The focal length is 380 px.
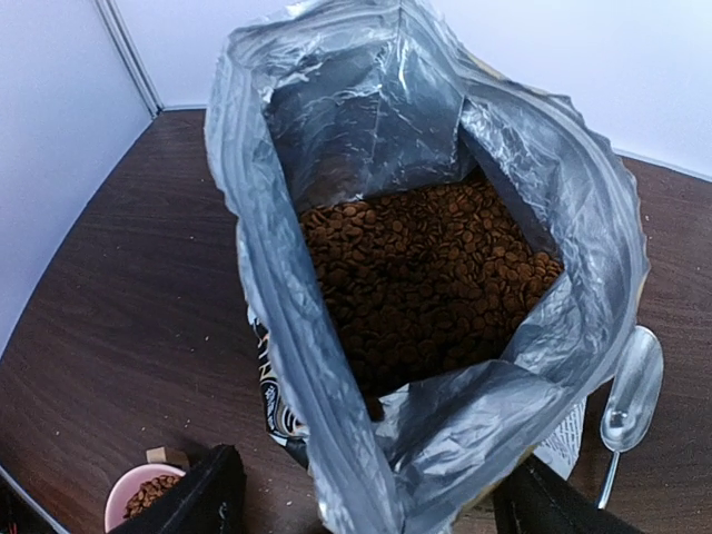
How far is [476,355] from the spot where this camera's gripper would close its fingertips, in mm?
97

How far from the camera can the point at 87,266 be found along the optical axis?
1.517 ft

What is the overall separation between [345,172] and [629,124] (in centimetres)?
52.4

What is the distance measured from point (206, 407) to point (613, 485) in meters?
0.411

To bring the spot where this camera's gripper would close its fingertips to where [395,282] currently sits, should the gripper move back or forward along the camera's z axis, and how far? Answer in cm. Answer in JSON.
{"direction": "forward", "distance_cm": 11.7}

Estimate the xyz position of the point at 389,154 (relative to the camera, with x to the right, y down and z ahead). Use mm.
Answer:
(16, -63, 210)

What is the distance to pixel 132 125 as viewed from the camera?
2.138ft

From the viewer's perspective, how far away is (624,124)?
0.470 meters

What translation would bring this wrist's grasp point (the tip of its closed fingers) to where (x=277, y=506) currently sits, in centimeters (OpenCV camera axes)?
(-7.7, 16.4, 19.6)

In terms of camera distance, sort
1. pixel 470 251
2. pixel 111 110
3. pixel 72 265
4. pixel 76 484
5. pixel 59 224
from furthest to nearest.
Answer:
1. pixel 111 110
2. pixel 59 224
3. pixel 72 265
4. pixel 76 484
5. pixel 470 251

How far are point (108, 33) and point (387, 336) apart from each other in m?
0.775

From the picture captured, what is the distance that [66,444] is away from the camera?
319mm

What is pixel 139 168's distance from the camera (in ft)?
1.874

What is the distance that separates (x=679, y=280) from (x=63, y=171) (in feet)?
3.174

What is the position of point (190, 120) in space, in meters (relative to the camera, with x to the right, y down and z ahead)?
(-0.323, -0.272, 0.632)

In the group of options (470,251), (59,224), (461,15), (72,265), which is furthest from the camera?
(59,224)

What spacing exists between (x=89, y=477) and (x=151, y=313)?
21.7 cm

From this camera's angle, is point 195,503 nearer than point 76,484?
Yes

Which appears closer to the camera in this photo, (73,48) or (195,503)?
(195,503)

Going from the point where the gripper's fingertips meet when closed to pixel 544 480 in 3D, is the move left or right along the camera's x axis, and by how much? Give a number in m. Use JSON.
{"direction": "right", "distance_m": 0.039}

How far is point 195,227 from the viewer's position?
476 mm

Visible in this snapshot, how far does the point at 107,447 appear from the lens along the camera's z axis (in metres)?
0.319

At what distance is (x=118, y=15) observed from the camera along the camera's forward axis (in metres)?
0.508

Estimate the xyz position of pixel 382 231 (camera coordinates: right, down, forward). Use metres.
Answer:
(0.013, -0.020, 0.230)

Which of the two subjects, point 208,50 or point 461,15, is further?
point 208,50

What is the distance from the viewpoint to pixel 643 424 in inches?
10.21

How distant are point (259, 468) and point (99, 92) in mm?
701
